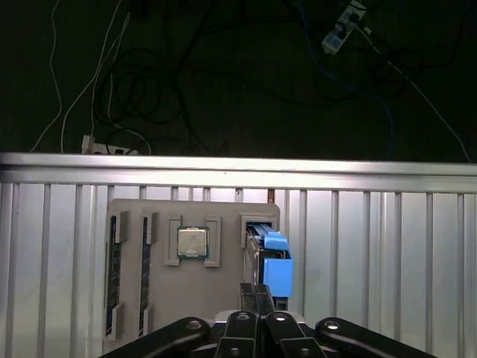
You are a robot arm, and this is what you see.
1. How wide is the processor chip, so I know how far to open the claw in centimeters? Format: JSON
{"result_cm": 3.5}
